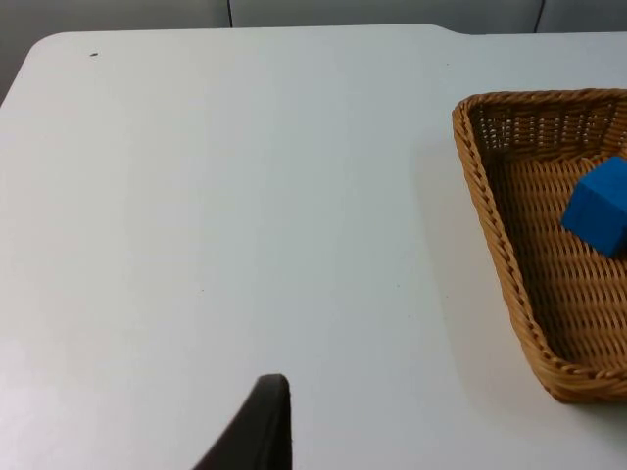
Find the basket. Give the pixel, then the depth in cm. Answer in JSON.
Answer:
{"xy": [534, 235], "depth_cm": 51.7}

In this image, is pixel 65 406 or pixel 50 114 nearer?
pixel 65 406

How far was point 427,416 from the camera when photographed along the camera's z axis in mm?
419

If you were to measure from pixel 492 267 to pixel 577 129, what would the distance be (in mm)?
175

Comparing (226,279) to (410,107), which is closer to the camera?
(226,279)

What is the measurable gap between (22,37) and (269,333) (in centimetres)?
65.0

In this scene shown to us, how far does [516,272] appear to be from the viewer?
1.384 feet

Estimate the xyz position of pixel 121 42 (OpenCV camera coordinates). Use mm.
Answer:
(-243, -253, 754)

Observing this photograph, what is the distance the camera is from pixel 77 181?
0.584m

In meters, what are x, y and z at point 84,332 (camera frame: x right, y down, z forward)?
(-0.180, 0.067, 0.470)

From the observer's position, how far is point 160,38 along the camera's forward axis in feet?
2.484

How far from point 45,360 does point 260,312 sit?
163 mm

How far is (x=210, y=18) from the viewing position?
32.54 inches

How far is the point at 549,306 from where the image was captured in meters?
0.467

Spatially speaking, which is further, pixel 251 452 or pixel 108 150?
pixel 108 150

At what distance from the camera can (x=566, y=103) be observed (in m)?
0.557

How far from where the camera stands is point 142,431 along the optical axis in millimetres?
416

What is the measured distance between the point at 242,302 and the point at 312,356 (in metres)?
0.076
